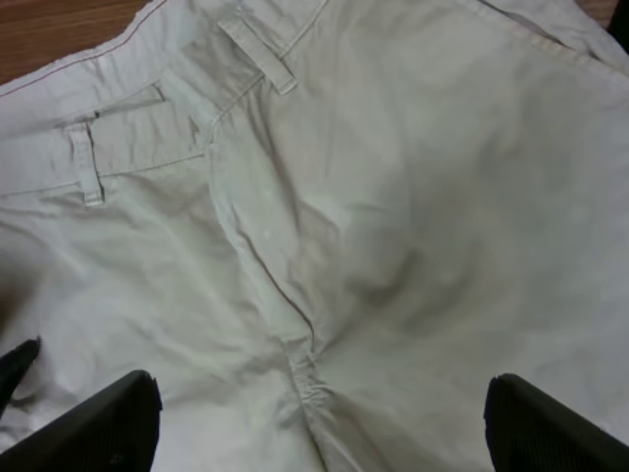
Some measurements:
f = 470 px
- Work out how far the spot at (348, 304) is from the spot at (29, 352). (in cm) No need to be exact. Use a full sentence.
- The spot at (29, 352) lies at a distance from the spot at (348, 304) of about 22 centimeters.
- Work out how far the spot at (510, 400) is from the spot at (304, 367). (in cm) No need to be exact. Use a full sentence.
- The spot at (304, 367) lies at a distance from the spot at (510, 400) of about 24 centimeters.
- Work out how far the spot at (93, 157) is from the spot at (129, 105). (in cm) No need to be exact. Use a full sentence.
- The spot at (129, 105) lies at a distance from the spot at (93, 157) of about 5 centimeters.
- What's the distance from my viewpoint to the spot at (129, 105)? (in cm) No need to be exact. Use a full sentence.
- The spot at (129, 105) has a depth from the camera of 31 centimeters.
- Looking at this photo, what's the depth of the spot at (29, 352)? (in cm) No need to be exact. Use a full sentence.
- Looking through the camera, the spot at (29, 352) is about 32 centimeters away.
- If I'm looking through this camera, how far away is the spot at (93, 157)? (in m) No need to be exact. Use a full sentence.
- The estimated depth of the spot at (93, 157) from the camera is 0.32 meters.
